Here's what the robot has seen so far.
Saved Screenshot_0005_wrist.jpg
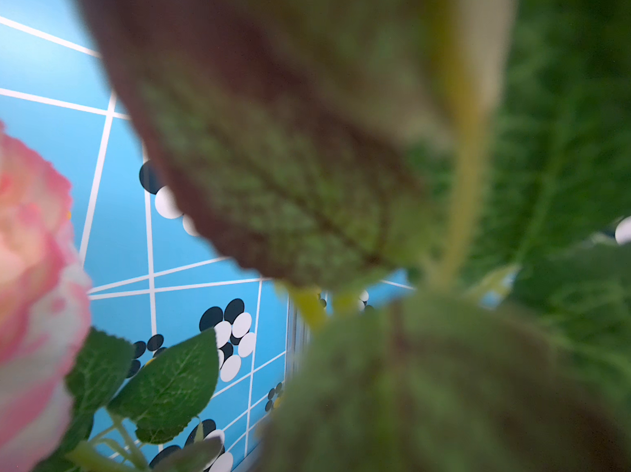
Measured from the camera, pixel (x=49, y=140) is 26.1 cm away.
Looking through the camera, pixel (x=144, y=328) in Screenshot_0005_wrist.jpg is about 36.4 cm away.
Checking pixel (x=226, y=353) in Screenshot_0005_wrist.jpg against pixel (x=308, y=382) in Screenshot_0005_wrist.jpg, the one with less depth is pixel (x=308, y=382) in Screenshot_0005_wrist.jpg.
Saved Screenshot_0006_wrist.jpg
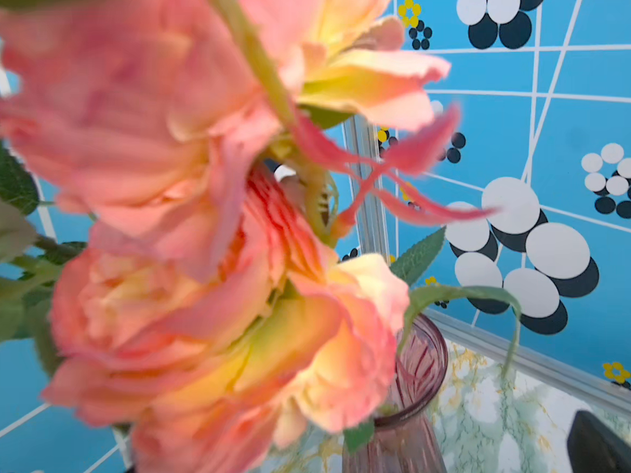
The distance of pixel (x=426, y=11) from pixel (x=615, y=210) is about 31.6 cm.
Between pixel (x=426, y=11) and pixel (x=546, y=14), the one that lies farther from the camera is pixel (x=426, y=11).
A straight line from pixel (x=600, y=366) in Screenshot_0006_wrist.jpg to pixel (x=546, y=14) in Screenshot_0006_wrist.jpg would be 43.4 cm long.
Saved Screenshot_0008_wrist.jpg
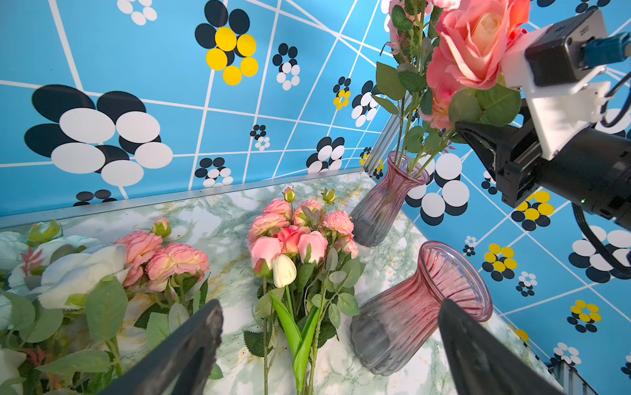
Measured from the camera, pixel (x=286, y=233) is 41.2 cm away.
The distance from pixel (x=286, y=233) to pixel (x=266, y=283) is 8.6 cm.
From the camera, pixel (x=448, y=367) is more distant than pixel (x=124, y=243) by 12.0 cm.
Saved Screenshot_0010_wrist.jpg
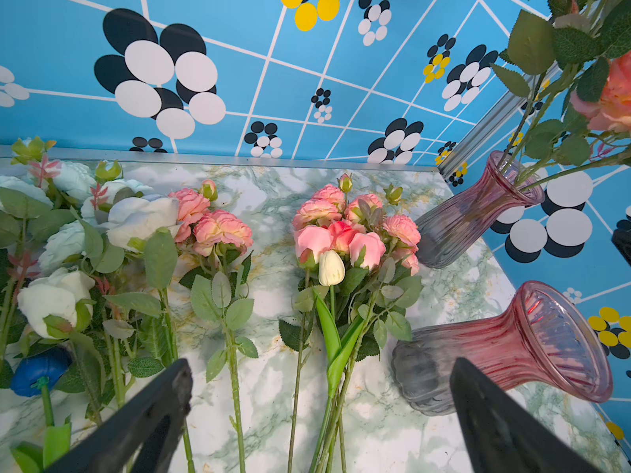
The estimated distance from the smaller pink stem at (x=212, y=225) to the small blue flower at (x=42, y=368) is 19.3 cm.
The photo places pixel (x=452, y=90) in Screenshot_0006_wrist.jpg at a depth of 44.0 cm.
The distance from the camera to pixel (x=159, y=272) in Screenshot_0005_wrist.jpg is 36.6 cm.
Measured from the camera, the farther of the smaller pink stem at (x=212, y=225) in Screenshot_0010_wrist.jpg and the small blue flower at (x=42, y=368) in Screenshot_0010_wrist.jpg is the smaller pink stem.
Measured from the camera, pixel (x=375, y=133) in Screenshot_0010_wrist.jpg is 61.6 cm away.
